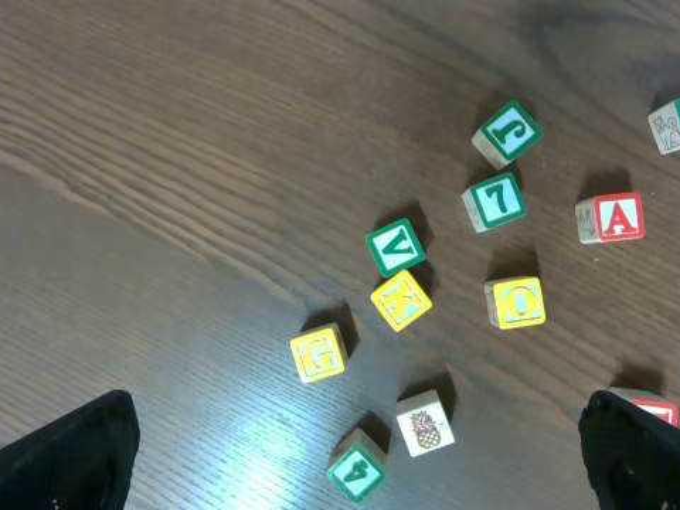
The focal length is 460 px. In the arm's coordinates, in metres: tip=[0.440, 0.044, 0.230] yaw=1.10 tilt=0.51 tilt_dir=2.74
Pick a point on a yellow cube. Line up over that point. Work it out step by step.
Yellow cube: pixel (403, 303)
Going straight down, the gripper lands at: (366, 319)
Error right in the image ≈ 0.025 m
Error up in the image ≈ 0.014 m
Image right, in the arm's axes = (cos(yaw), sin(yaw)) = (cos(1.10), sin(1.10)) = (0.454, 0.891)
Image up, in the arm's axes = (-sin(yaw), cos(yaw)) = (-0.891, 0.454)
Move = error right * image right + error up * image up = 0.025 * (0.454, 0.891) + 0.014 * (-0.891, 0.454) = (-0.001, 0.029) m
Goal = tip + move = (0.440, 0.044) + (-0.001, 0.029) = (0.439, 0.073) m
Distance to move = sqrt((-0.001)^2 + 0.029^2) = 0.029 m
Already lined up (within 0.02 m)? 0.029 >= 0.02, so no
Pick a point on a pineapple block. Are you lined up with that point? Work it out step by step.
Pineapple block: pixel (422, 418)
Going straight down, the gripper lands at: (366, 319)
Error right in the image ≈ 0.038 m
Error up in the image ≈ -0.061 m
Image right, in the arm's axes = (cos(yaw), sin(yaw)) = (cos(1.10), sin(1.10)) = (0.454, 0.891)
Image up, in the arm's axes = (-sin(yaw), cos(yaw)) = (-0.891, 0.454)
Move = error right * image right + error up * image up = 0.038 * (0.454, 0.891) + (-0.061) * (-0.891, 0.454) = (0.072, 0.006) m
Goal = tip + move = (0.440, 0.044) + (0.072, 0.006) = (0.512, 0.050) m
Distance to move = sqrt(0.072^2 + 0.006^2) = 0.072 m
Lined up (within 0.02 m)? 0.072 >= 0.02, so no
